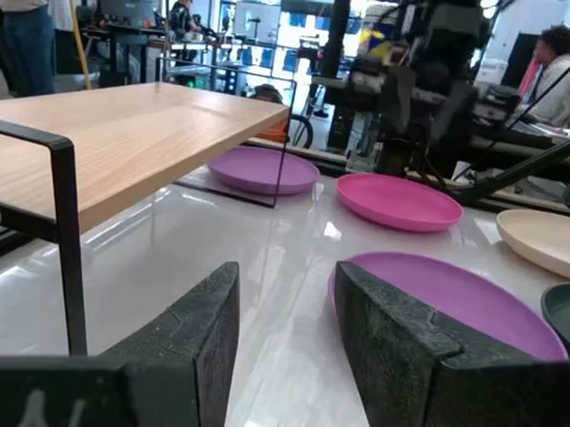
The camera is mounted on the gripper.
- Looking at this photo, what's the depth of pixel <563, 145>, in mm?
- Roughly 668 millimetres from the viewpoint.
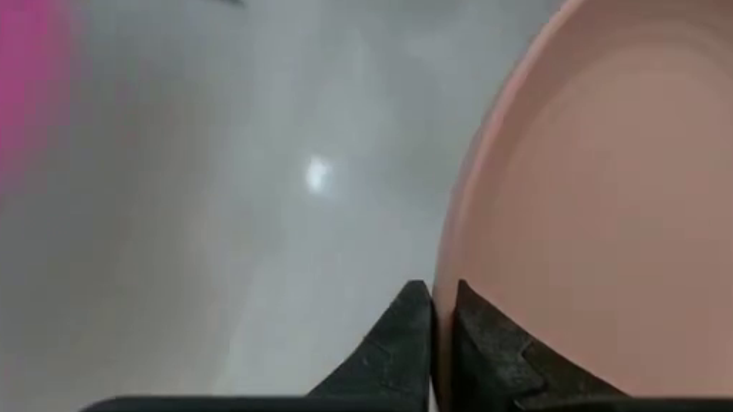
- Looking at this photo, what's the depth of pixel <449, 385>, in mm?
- Roughly 89 millimetres from the viewpoint.
